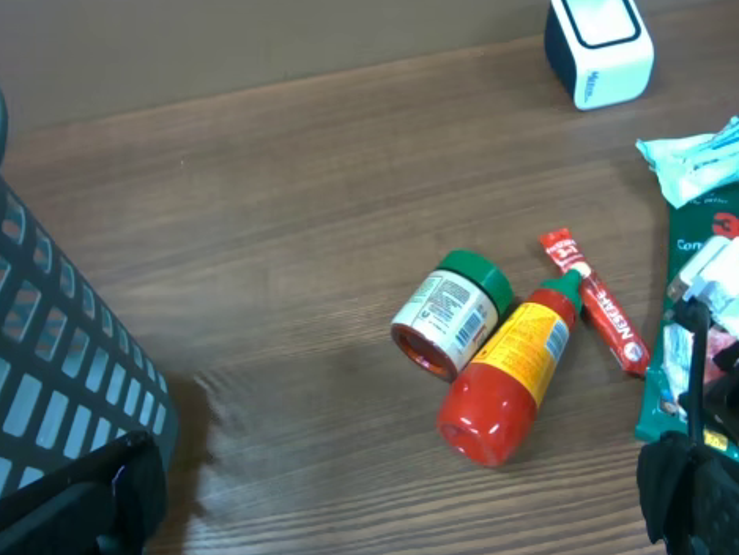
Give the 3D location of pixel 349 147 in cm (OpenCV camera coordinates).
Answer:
(-2.2, -14.4, 57.0)

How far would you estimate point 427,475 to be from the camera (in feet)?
1.232

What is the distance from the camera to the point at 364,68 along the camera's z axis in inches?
25.18

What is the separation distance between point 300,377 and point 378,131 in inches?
11.60

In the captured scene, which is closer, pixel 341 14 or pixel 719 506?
pixel 719 506

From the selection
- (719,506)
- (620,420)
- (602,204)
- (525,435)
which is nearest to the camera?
(719,506)

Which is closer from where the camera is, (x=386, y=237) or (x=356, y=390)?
(x=356, y=390)

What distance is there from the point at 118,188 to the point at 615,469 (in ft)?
1.827

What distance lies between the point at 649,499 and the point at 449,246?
0.394 m

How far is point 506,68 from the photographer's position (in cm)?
60.9

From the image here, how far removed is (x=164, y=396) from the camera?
1.256ft

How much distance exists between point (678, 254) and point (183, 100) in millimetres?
582

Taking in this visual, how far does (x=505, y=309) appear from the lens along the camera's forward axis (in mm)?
400

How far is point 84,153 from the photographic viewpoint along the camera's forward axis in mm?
617

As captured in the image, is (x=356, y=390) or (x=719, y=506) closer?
(x=719, y=506)

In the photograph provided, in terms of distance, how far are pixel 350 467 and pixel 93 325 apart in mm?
203

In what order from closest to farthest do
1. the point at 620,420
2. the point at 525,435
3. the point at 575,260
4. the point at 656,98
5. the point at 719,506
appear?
the point at 719,506 < the point at 525,435 < the point at 620,420 < the point at 575,260 < the point at 656,98

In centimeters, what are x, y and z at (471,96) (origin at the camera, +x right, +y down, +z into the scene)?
(12.1, -21.1, 59.0)

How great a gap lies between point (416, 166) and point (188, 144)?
10.56 inches

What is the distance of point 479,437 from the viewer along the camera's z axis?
32.8cm

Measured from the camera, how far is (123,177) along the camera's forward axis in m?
0.588

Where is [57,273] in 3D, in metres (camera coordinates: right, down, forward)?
(-0.155, -0.002, 0.265)

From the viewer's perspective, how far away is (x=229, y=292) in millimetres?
486
